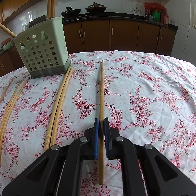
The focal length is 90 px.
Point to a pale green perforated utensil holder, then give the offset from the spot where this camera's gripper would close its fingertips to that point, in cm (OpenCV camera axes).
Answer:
(41, 51), offset (-13.8, -14.4, 3.8)

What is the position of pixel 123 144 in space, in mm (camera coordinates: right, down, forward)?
(20, 37, 66)

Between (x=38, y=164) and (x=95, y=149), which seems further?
(x=95, y=149)

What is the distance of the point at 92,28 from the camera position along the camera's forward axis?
0.978 m

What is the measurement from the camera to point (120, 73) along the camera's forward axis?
0.688 feet

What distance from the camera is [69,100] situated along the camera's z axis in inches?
6.33

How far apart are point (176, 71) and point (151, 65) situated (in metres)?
0.099

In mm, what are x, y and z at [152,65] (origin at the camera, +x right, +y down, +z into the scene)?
(164, -98, 235)

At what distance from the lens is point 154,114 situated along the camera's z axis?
0.130m

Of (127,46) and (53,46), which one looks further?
(127,46)

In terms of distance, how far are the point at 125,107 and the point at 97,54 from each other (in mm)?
215

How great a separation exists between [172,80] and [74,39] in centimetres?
129.9

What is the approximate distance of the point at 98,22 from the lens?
0.922 metres

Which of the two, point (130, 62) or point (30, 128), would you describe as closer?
point (30, 128)

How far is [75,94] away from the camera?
0.171 meters

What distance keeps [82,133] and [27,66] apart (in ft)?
0.774

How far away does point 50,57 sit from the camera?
182 millimetres

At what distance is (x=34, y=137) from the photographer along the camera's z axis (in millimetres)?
115
